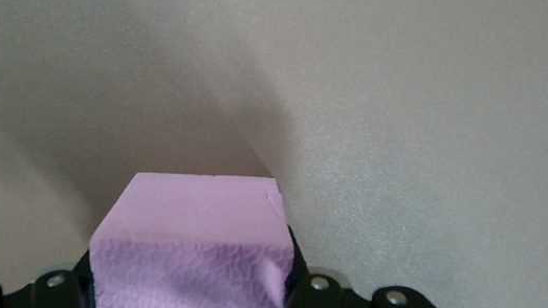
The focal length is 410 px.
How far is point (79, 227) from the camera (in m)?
0.181
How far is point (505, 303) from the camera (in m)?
0.184
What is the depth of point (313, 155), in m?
0.175
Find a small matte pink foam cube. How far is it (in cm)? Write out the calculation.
Pixel: (192, 250)
Endpoints: (90, 261), (291, 261)
Size in pixels = 291 - 90 = 201 px
Real size: about 5.8 cm
Distance = focal length * real size / size in pixels = 410 * 5.8 / 201 = 11.8 cm
